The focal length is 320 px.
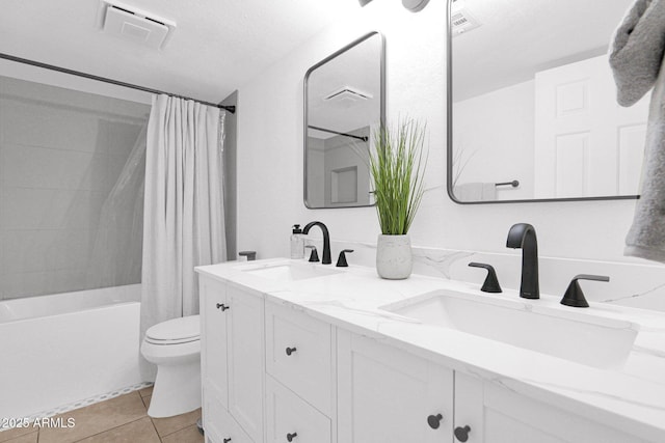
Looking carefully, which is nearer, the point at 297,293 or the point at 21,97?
the point at 297,293

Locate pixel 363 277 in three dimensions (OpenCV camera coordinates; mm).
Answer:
(117, 214, 1212)

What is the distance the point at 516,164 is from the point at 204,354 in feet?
4.96

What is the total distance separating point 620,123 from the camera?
2.66 ft

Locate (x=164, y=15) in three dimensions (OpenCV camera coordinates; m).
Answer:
(-0.86, -1.06, 1.63)

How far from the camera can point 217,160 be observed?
2600 mm

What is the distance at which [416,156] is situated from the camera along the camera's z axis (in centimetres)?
128

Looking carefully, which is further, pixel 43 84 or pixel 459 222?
pixel 43 84

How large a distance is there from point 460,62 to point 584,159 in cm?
54

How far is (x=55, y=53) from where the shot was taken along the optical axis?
1.99 meters

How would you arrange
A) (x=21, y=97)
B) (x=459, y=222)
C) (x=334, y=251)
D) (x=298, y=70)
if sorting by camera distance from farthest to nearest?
(x=21, y=97) → (x=298, y=70) → (x=334, y=251) → (x=459, y=222)

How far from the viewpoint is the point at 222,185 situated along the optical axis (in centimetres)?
267

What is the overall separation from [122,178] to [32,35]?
1032 mm

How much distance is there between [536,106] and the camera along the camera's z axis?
0.95 m

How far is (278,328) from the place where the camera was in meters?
0.96

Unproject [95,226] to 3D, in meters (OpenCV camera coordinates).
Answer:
(-1.91, 0.04, 2.56)

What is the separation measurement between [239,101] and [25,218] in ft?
5.88

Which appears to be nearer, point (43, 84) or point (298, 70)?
point (298, 70)

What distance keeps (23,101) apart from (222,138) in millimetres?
1388

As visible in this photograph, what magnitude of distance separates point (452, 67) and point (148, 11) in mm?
1519

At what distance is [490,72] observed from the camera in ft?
3.52

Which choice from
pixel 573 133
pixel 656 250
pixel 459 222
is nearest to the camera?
pixel 656 250

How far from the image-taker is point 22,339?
5.88 feet
